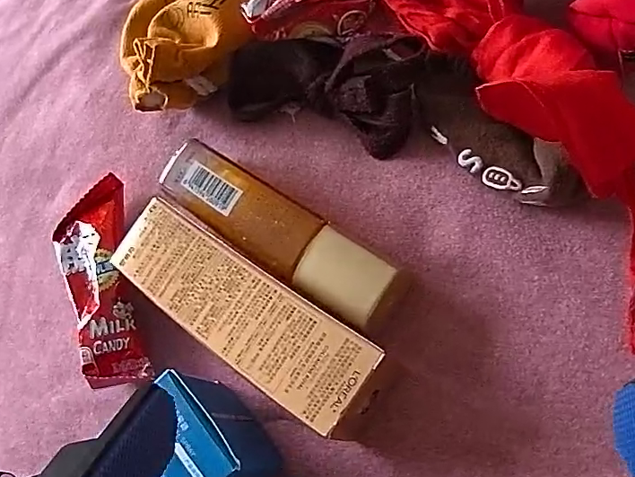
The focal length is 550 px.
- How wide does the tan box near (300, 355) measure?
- around 36 millimetres
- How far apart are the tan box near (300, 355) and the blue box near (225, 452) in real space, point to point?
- around 43 millimetres
